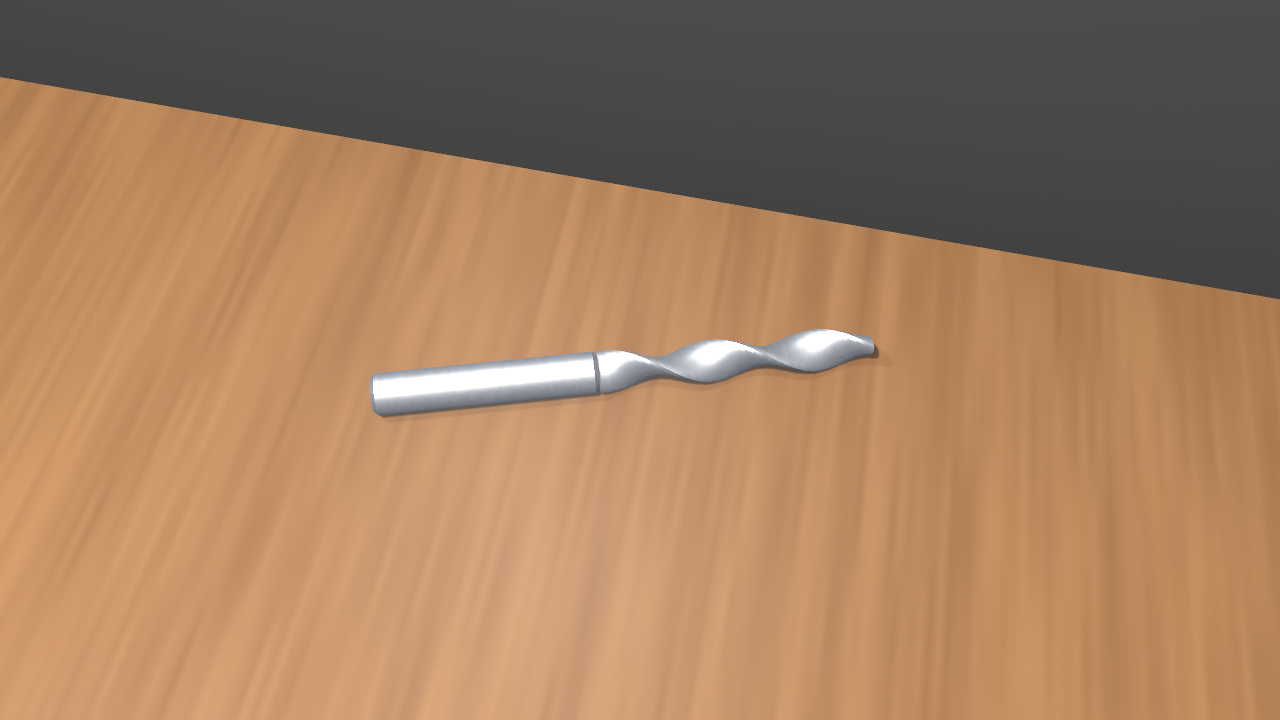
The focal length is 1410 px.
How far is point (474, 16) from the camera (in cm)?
22.8
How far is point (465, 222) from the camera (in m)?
0.246
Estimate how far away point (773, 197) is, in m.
0.243
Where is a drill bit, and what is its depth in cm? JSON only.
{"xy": [601, 371], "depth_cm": 22.0}
